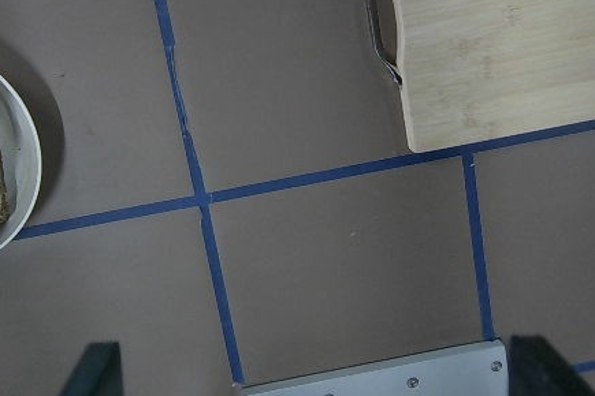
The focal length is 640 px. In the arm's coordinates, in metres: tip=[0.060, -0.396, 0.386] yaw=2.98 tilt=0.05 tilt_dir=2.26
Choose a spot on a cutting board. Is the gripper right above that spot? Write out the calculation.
Cutting board: at (509, 15)
Where the gripper would land: (261, 126)
Offset right in the picture ≈ 0.205 m
Offset up in the picture ≈ 0.089 m
Picture right, in the arm's axes = (cos(yaw), sin(yaw)) = (cos(2.98), sin(2.98)) = (-0.987, 0.161)
Picture up, in the arm's axes = (-sin(yaw), cos(yaw)) = (-0.161, -0.987)
Move = offset right × picture right + offset up × picture up = 0.205 × (-0.987, 0.161) + 0.089 × (-0.161, -0.987) = (-0.217, -0.055) m
Goal = tip + move = (0.060, -0.396) + (-0.217, -0.055) = (-0.157, -0.451) m
Distance to move = √((-0.217)² + (-0.055)²) = 0.224 m
Lined up (within 0.02 m)? 0.224 ≥ 0.02, so no
